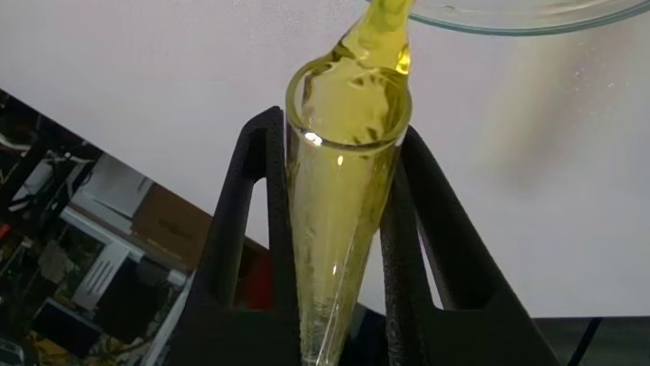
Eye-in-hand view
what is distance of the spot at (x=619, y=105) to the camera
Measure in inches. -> 7.0in.
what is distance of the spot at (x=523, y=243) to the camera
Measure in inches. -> 11.1in.
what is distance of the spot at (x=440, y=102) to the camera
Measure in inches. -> 8.4in.
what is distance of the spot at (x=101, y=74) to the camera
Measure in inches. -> 13.2in.
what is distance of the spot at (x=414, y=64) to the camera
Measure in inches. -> 7.9in.
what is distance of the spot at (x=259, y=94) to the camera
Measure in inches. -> 10.6in.
